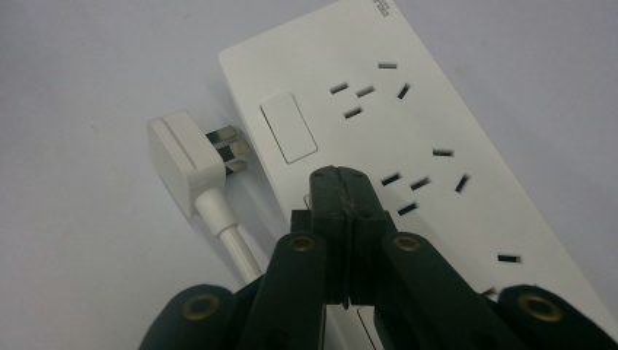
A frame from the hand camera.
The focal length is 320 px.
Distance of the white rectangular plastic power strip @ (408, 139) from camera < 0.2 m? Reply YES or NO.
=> YES
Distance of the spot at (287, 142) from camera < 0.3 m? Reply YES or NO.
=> YES
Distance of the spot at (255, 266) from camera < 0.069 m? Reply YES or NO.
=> NO
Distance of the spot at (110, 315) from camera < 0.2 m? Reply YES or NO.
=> YES
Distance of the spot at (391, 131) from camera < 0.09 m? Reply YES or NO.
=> NO
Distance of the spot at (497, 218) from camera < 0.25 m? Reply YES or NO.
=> YES
